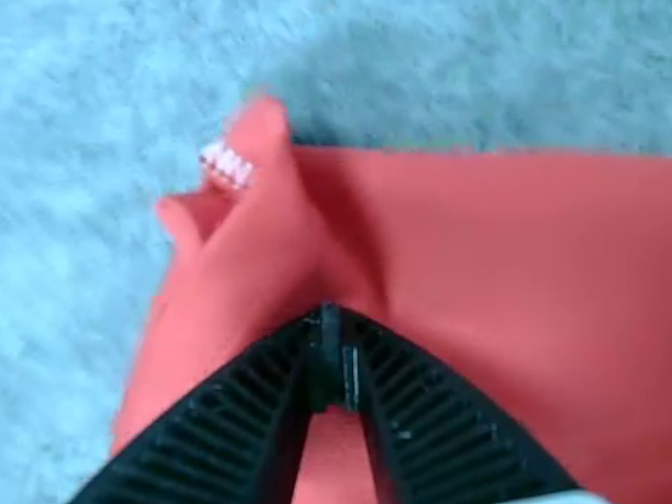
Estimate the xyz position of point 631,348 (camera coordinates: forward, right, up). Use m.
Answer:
(0.127, 0.058, -0.019)

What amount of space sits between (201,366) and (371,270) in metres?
0.037

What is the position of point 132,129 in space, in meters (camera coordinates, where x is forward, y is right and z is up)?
(0.131, -0.040, 0.024)

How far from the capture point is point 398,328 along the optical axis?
5.18 inches

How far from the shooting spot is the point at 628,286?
12.5cm

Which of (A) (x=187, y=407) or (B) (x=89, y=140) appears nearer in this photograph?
(A) (x=187, y=407)

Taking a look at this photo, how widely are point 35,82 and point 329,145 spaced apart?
2.31 inches

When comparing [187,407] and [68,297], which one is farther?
[68,297]

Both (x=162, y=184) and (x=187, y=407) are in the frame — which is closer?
(x=187, y=407)

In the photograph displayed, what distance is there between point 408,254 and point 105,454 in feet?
0.269

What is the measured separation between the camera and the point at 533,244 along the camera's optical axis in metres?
0.125

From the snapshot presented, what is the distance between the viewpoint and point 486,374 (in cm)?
13.1

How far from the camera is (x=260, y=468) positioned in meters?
0.091

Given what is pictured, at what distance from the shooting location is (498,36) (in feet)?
0.400

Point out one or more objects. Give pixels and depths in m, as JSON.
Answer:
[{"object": "small white label", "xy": [226, 164], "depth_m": 0.125}, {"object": "cloth", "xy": [569, 286], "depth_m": 0.125}]

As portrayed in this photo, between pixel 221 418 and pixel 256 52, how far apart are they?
0.068 m

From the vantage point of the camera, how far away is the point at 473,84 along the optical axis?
0.408ft

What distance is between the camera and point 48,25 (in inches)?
4.98
